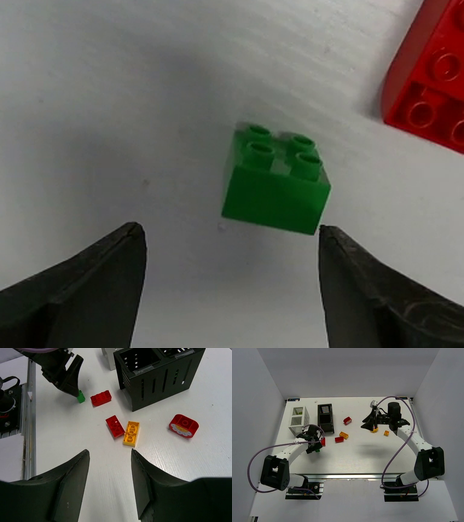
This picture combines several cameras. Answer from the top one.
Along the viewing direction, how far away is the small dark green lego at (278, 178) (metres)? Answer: 0.146 metres.
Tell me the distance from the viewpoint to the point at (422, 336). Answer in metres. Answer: 0.060 metres.
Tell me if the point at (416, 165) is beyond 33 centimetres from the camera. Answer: Nope.
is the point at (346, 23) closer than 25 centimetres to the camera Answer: Yep.
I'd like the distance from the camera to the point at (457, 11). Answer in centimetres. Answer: 13.5 centimetres.
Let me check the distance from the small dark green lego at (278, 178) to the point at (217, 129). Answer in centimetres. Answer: 3.7 centimetres.
